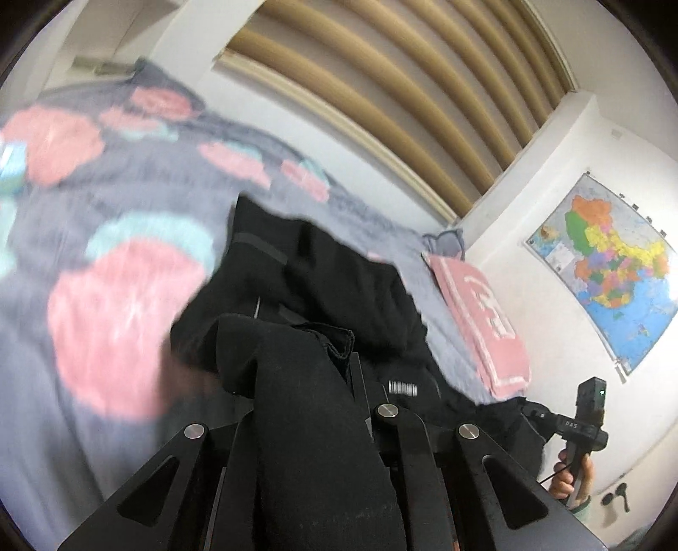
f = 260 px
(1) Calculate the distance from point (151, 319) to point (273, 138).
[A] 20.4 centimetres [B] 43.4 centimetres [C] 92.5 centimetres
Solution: C
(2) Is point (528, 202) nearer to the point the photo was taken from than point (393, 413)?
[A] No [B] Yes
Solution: A
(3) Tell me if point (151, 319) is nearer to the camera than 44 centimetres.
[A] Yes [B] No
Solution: A
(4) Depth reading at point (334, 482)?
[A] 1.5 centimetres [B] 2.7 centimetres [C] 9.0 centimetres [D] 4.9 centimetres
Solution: D
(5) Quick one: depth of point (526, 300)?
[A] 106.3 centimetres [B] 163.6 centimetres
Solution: A
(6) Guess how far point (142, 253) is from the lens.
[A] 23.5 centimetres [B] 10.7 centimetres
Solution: A
